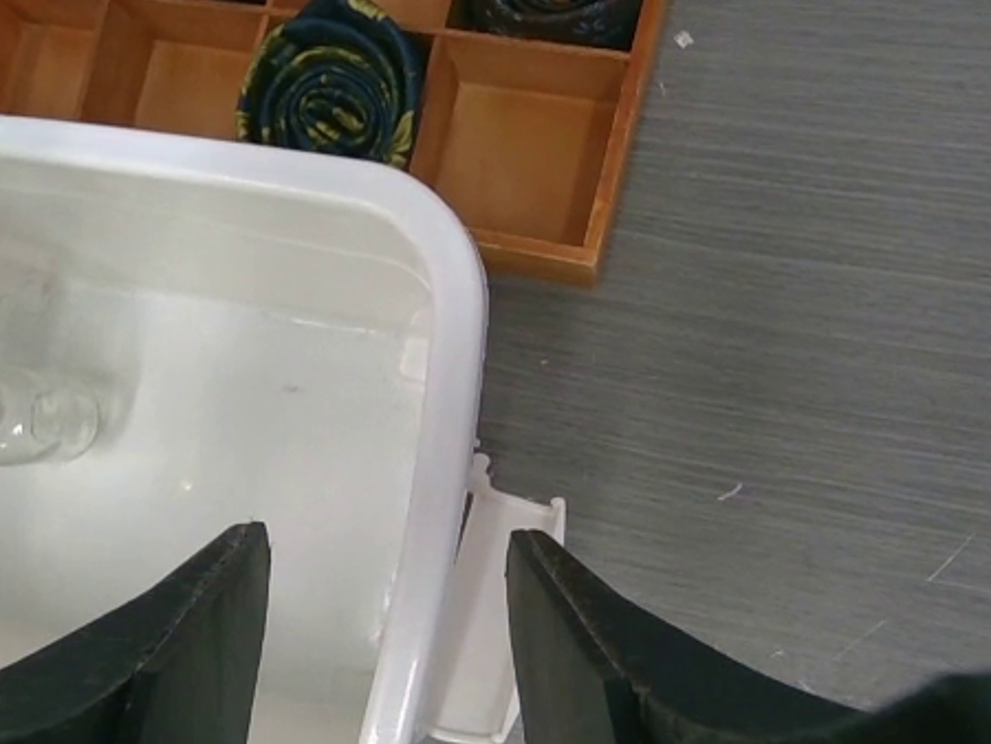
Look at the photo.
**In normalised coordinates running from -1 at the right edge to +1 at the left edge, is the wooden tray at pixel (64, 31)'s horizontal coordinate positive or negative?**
Positive.

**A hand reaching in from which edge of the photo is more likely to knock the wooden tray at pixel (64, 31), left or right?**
Left.

